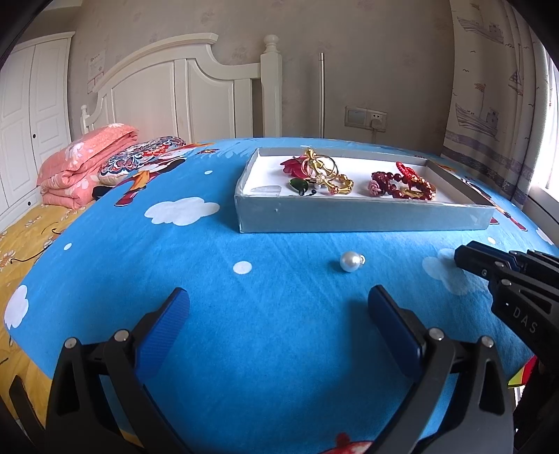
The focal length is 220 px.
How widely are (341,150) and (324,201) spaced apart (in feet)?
0.609

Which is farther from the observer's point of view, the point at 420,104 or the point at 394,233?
the point at 420,104

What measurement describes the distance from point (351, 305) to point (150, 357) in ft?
0.347

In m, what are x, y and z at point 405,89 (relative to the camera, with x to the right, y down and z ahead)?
(0.527, -0.584, 0.637)

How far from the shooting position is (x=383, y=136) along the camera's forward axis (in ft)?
2.546

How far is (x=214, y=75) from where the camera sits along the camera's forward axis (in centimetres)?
74.0

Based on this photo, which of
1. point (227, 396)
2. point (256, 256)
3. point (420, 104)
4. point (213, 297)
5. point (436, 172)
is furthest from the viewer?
point (420, 104)

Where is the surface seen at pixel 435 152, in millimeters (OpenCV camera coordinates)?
(704, -350, 737)

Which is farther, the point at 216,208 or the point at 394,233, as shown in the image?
the point at 216,208

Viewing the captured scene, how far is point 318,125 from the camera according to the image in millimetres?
824

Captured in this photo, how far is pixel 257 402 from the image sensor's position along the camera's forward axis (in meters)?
0.070

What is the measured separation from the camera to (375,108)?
723 millimetres

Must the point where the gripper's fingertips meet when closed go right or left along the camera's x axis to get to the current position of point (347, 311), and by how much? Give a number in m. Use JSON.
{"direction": "right", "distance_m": 0.039}

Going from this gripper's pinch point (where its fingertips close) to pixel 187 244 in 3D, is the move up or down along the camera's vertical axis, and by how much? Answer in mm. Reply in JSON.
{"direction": "up", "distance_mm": 23}

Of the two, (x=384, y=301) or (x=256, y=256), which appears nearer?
(x=384, y=301)

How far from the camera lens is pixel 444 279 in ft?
0.405

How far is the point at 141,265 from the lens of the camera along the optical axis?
0.140 meters

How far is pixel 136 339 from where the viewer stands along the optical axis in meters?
0.061

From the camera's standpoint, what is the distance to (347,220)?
16.7 centimetres

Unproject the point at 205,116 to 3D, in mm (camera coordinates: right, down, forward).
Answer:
(-337, -525, 853)

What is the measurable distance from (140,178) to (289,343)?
1.189 feet

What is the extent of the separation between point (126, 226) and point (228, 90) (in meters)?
0.834

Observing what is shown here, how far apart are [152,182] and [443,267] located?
0.387 metres

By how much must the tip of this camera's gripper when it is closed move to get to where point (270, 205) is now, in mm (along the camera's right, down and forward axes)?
(-6, -53, 29)

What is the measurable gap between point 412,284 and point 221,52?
108.4 centimetres

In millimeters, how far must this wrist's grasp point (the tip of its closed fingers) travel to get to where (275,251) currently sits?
32

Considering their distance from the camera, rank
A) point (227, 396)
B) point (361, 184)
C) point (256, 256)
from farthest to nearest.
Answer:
point (361, 184) → point (256, 256) → point (227, 396)
